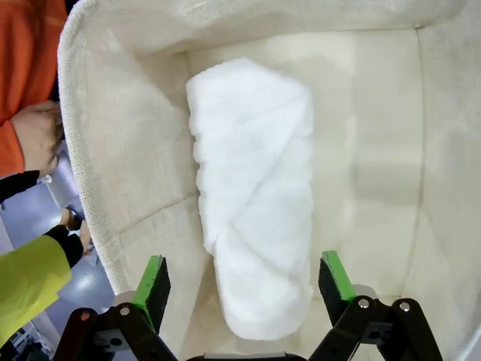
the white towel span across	8.1 cm
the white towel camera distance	17.5 cm
